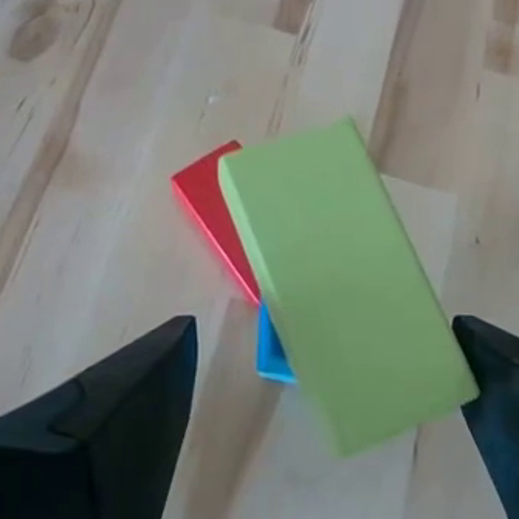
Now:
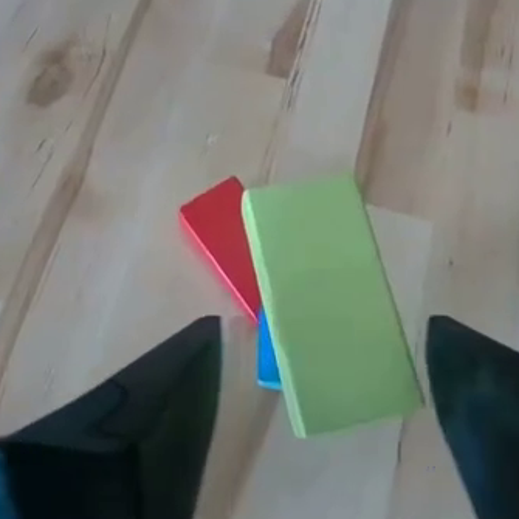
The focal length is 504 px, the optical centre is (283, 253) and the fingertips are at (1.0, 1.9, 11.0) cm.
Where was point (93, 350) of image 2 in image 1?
[77, 330]
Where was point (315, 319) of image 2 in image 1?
[323, 304]
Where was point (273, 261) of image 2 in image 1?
[262, 233]
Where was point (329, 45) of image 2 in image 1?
out of view
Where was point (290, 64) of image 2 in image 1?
[301, 17]
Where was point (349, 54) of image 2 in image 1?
[367, 6]
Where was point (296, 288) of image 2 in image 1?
[298, 267]
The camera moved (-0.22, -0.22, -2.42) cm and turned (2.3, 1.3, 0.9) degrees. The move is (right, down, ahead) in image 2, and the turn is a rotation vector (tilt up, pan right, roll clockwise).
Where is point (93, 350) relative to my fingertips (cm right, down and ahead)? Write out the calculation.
Same point in image 1: (77, 330)
Lens distortion: small
With the camera's turn undone = (77, 330) rotated by (-2.3, -1.3, -0.9) degrees = (63, 355)
Disparity in x = 63 - 93 = -30 px
Pixels from centre = 63 - 283 = -220 px
Depth = (focal length × move right - pixels from centre × move ahead) / disparity = (504 × (-0.22) - (-220) × (-2.42)) / (-30) = (-110.88 - 532.4) / (-30) = -643.28 / (-30) = 21.4 cm
Right of the camera = (x - centre x) × depth / focal length = (93 - 283) × 21.4 / 504 = -8.1 cm
Down from the camera = (y - centre y) × depth / focal length = (350 - 253) × 21.4 / 504 = 4.1 cm
Offset = (right, down, depth) - fingertips = (-8.1, 4.1, 21.4) - (1.0, 1.9, 11.0) = (-9.1, 2.2, 10.4) cm
Is that point where the fingertips would close? no
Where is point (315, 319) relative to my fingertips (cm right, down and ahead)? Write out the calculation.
Same point in image 1: (323, 304)
Lens distortion: small
With the camera's turn undone = (323, 304) rotated by (-2.3, -1.3, -0.9) degrees = (313, 324)
Disparity in y = 324 - 319 = 5 px, too small to triangulate
Depth ≈ 11.6 cm
Right of the camera = (x - centre x) × depth / focal length = (315 - 283) × 11.6 / 504 = 0.7 cm
Down from the camera = (y - centre y) × depth / focal length = (319 - 253) × 11.6 / 504 = 1.5 cm
Offset = (right, down, depth) - fingertips = (0.7, 1.5, 11.6) - (1.0, 1.9, 11.0) = (-0.3, -0.4, 0.6) cm
Is that point where the fingertips would close? maybe
